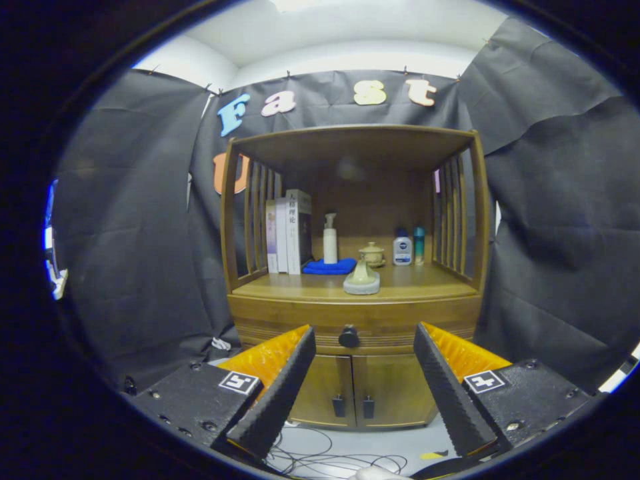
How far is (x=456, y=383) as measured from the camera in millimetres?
55

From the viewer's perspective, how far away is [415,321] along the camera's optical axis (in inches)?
13.92

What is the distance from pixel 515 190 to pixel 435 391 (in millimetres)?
987

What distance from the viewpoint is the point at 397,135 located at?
0.373 m

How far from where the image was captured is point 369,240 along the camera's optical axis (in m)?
0.710

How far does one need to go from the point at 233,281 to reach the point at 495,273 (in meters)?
1.069

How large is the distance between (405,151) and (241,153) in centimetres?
41.3

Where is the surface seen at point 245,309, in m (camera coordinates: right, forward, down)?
(-0.173, 0.431, 0.171)

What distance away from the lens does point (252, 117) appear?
1.084m

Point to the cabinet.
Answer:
(354, 393)

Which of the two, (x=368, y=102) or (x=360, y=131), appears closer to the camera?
(x=360, y=131)

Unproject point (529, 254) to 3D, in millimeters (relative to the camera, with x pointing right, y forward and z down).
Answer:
(830, 550, 65)

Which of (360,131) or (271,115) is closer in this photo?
(360,131)

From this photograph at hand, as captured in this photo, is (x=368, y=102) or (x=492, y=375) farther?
(x=368, y=102)

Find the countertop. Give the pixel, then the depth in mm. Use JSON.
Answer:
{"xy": [414, 283], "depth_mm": 448}

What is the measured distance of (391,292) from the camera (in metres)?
0.407

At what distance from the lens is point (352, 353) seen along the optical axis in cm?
38.2

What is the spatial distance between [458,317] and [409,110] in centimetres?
123.5

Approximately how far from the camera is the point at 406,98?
94.5 centimetres
